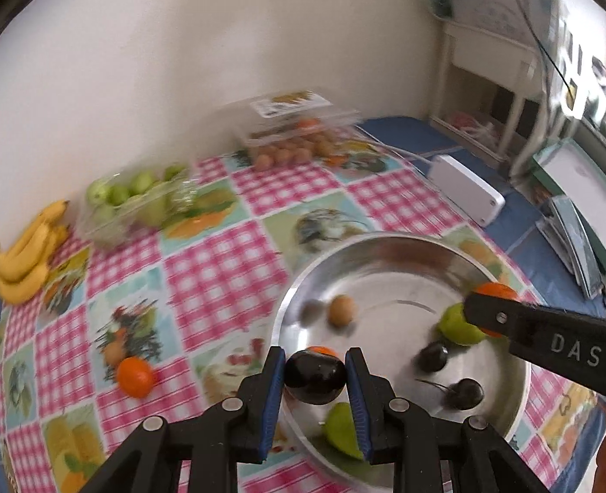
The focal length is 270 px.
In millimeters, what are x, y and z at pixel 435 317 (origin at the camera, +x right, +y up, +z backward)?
(127, -65, -227)

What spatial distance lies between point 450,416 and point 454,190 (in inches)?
11.56

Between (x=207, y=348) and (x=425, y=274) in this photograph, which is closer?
(x=207, y=348)

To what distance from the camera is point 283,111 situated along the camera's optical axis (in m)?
0.346

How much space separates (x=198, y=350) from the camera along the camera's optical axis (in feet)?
0.706

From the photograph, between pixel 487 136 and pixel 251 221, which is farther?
pixel 487 136

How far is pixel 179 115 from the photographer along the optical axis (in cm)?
36.5

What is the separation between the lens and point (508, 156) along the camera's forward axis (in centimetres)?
43.7

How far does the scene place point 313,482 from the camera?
0.459 feet

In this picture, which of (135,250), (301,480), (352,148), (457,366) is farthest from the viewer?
(352,148)

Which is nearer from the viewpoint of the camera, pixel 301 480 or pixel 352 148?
pixel 301 480

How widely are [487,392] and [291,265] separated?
231 millimetres

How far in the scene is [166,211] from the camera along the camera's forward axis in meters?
0.309

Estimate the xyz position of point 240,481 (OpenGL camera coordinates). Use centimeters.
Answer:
(-5.1, -17.6, -14.0)

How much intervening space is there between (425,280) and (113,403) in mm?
341

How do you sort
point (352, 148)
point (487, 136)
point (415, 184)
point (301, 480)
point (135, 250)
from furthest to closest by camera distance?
1. point (487, 136)
2. point (352, 148)
3. point (415, 184)
4. point (135, 250)
5. point (301, 480)

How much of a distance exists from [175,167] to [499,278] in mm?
459

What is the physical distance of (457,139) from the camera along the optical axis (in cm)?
50.8

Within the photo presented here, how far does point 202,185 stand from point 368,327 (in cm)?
31.5

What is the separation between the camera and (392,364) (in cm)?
20.1

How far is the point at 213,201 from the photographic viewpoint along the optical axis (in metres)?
0.352

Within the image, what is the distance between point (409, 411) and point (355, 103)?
55.7 centimetres

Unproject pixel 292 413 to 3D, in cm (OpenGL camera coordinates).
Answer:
(-0.8, -11.3, -15.6)
